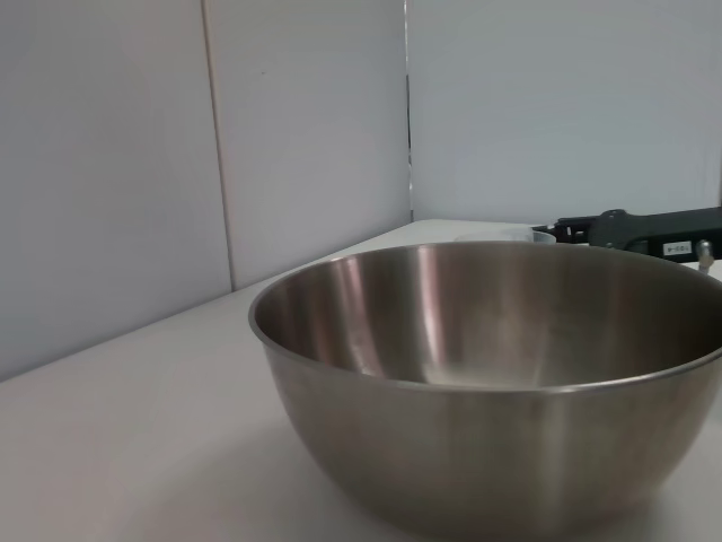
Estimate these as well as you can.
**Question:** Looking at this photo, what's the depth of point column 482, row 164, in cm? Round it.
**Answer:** 94

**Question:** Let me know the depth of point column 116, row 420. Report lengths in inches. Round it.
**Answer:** 17

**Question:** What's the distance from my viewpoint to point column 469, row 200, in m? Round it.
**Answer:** 0.96

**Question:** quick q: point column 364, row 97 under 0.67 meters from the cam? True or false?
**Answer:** False

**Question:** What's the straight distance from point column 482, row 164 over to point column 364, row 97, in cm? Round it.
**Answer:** 19

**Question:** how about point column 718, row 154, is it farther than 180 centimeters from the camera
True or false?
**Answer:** False

